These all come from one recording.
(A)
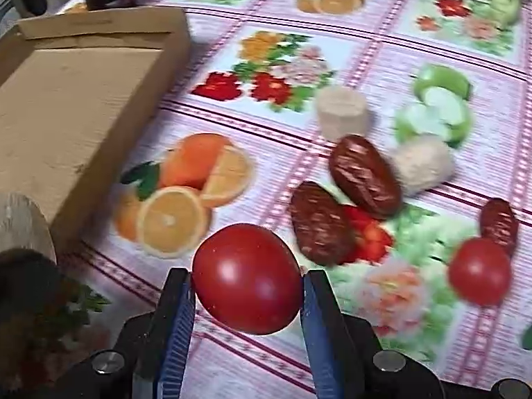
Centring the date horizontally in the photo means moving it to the left.
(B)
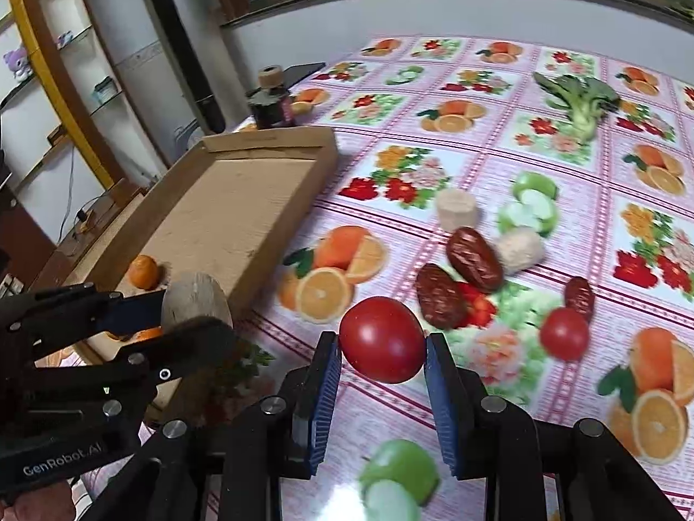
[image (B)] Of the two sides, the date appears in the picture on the right.
